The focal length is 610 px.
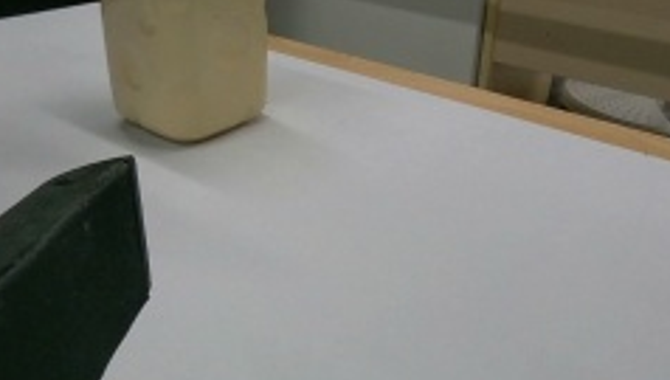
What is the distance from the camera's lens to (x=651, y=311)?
25.6cm

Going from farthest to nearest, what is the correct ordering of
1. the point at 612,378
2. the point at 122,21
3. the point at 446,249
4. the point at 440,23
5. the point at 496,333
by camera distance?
the point at 440,23, the point at 122,21, the point at 446,249, the point at 496,333, the point at 612,378

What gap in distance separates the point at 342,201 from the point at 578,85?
1906mm

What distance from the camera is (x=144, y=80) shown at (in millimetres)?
371

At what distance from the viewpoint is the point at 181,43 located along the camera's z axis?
1.151 ft

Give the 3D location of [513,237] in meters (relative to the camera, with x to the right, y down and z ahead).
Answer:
(0.090, 0.024, 0.305)

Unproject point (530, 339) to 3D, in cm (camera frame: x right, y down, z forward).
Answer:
(7.7, 5.8, 24.2)

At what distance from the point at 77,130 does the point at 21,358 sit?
36.8 cm

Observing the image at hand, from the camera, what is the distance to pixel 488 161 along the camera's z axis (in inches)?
14.85

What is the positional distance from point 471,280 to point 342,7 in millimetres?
1599

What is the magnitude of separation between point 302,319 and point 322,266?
36 millimetres

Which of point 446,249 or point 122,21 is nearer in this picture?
point 446,249

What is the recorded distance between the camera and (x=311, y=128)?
416 mm

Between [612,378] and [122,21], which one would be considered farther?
[122,21]

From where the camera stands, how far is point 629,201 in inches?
13.32

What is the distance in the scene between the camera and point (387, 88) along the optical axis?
48.7 centimetres

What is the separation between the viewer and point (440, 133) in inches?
16.23

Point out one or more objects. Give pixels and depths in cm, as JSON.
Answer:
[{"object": "cream square cup", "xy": [181, 40], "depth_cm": 35.0}]
